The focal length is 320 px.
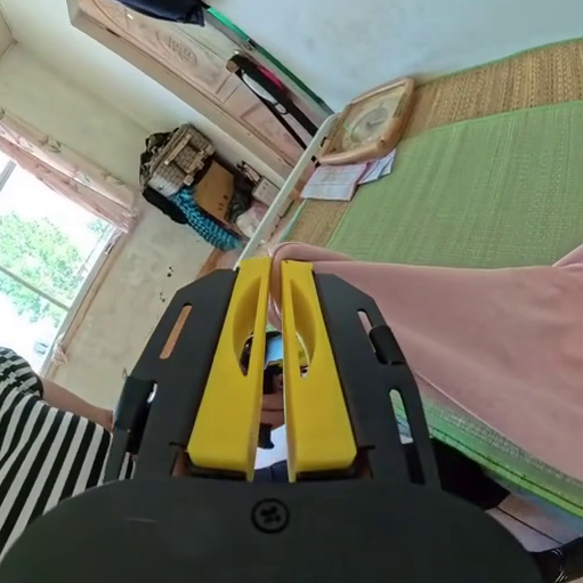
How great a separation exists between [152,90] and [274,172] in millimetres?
944

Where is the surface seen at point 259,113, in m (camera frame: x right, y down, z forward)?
(-0.157, -0.907, 1.473)

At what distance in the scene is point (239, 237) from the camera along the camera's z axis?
2.264 meters

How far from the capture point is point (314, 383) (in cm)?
7.5

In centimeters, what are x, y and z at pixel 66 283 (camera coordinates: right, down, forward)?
(-188.6, -3.7, 228.6)

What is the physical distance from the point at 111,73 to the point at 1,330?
229.8 cm

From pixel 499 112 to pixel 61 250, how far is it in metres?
2.897

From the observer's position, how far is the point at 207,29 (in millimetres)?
902

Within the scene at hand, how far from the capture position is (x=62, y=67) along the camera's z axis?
171.9 cm

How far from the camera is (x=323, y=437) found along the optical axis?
0.065 m

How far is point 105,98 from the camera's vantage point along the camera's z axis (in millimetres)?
1996

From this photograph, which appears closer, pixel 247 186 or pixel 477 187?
pixel 477 187

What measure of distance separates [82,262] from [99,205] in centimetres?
53.0

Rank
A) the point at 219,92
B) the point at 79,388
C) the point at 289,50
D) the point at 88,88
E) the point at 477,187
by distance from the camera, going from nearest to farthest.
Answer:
1. the point at 477,187
2. the point at 289,50
3. the point at 219,92
4. the point at 88,88
5. the point at 79,388

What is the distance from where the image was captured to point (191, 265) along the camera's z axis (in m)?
2.643

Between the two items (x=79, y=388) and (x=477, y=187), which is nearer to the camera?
(x=477, y=187)

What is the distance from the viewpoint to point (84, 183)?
2.055m

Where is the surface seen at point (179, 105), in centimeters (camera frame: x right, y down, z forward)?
(-66.7, -111.1, 164.3)

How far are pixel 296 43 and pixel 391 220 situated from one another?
0.740 m

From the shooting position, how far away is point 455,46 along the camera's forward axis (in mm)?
629

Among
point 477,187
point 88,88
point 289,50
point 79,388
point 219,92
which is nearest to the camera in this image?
point 477,187

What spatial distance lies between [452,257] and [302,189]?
0.651 metres

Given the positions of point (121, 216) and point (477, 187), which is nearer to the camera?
point (477, 187)
